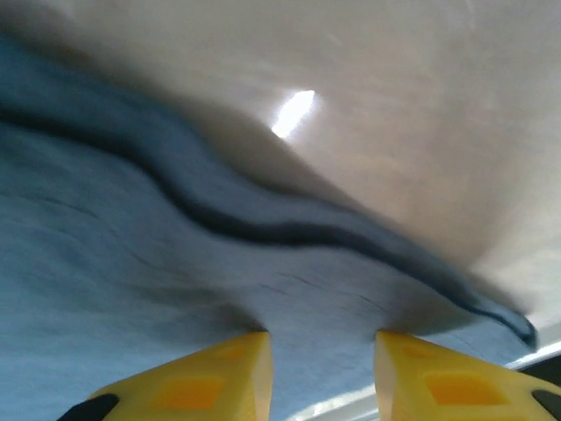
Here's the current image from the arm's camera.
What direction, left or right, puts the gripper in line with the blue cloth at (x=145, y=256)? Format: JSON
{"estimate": "left"}
